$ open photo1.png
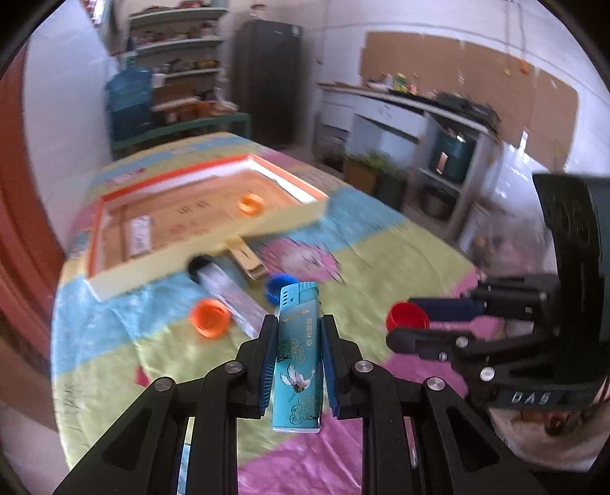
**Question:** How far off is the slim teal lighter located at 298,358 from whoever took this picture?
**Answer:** approximately 10.9 cm

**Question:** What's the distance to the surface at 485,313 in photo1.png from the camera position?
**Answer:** approximately 12.9 cm

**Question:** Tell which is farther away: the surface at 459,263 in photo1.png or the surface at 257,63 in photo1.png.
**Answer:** the surface at 257,63 in photo1.png

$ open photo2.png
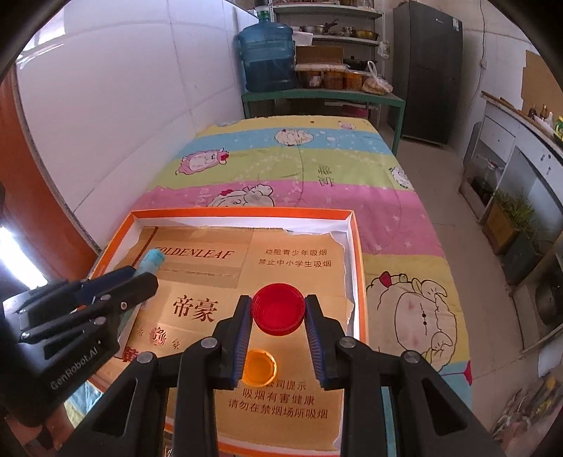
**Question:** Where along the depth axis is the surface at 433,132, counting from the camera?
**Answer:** approximately 149.8 cm

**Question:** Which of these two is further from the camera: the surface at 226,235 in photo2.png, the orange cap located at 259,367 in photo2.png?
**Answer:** the surface at 226,235 in photo2.png

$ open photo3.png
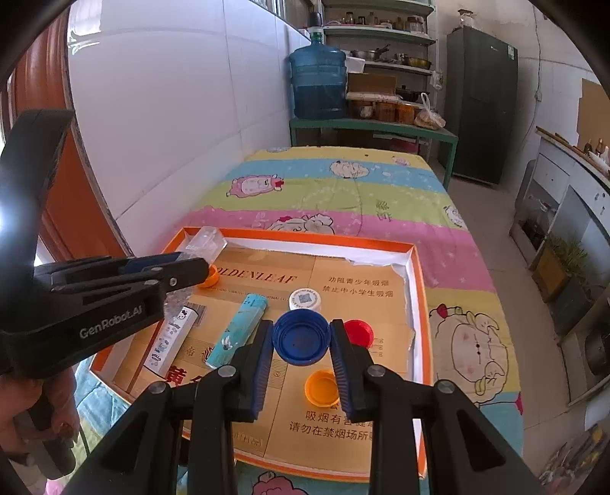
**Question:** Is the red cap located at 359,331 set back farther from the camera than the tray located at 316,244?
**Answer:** no

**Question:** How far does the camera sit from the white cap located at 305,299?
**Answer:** approximately 21.5 cm

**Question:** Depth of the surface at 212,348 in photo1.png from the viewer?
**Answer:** approximately 16.5 cm

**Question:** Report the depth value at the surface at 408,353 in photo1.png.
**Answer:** approximately 12.6 cm

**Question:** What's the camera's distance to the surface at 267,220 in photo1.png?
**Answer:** approximately 26.0 cm

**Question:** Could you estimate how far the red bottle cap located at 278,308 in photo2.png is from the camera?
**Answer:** approximately 11.7 cm

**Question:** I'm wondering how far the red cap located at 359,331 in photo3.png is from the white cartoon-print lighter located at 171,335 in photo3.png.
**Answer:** approximately 17.5 cm

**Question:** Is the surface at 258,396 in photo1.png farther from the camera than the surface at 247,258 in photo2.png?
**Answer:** no

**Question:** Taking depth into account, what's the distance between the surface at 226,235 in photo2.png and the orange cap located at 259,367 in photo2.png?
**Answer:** approximately 15.7 cm

